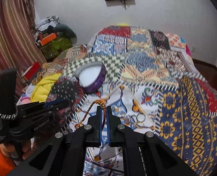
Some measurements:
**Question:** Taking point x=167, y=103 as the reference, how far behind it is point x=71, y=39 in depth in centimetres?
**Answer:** 129.5 centimeters

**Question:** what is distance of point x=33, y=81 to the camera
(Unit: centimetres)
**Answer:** 65.3 centimeters

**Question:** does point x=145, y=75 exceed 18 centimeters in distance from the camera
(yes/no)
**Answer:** Yes

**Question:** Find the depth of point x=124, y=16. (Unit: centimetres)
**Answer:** 101.9 centimeters

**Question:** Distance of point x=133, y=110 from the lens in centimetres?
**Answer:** 20.4 centimeters

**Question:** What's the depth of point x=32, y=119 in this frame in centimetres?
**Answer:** 9.4 centimeters

